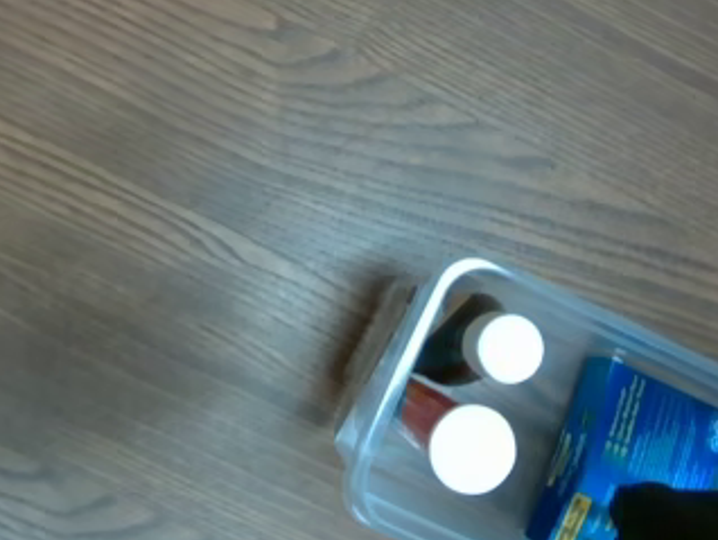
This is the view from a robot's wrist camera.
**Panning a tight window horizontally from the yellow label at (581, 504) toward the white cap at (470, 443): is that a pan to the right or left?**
left

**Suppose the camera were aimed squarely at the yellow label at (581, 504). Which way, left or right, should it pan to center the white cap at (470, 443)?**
left

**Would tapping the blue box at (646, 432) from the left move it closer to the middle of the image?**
no

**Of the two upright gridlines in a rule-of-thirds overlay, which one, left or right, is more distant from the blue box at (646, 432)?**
left

